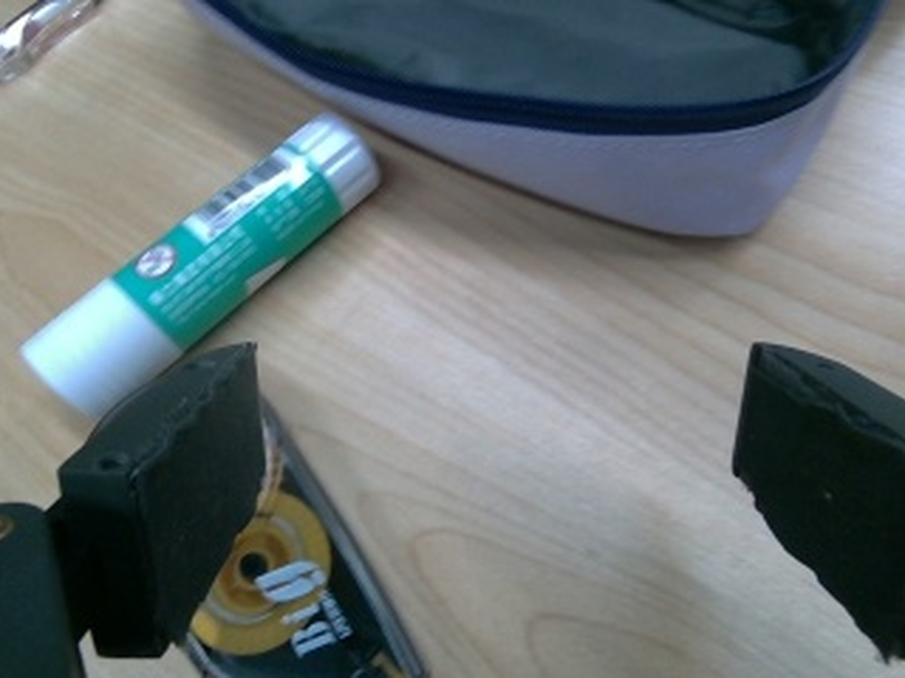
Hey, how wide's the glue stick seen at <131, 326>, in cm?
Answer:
about 2.4 centimetres
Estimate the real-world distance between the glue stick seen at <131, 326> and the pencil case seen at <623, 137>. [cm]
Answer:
about 11.9 centimetres
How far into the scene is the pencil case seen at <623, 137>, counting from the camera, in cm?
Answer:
about 13.2 centimetres
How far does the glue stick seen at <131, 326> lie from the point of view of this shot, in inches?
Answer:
about 5.6 inches
